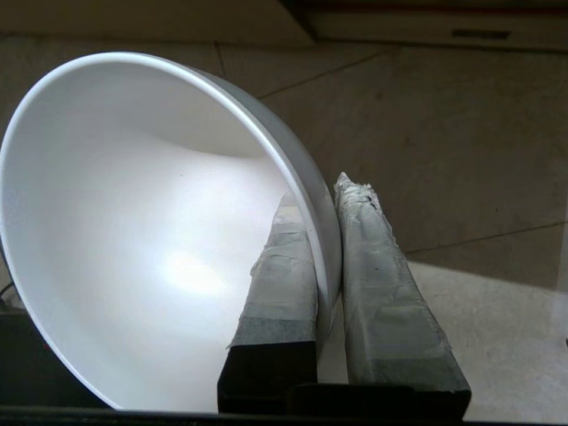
The real-world distance between the dish near [151, 236] and the point at [401, 44] is approximately 23.2 inches.
Taking depth into account, the point at [248, 44] and the point at [80, 178] are 24.5 inches apart.
Measured from the camera, the farther of the point at [28, 190] and the dish near [151, 236] is the dish near [151, 236].
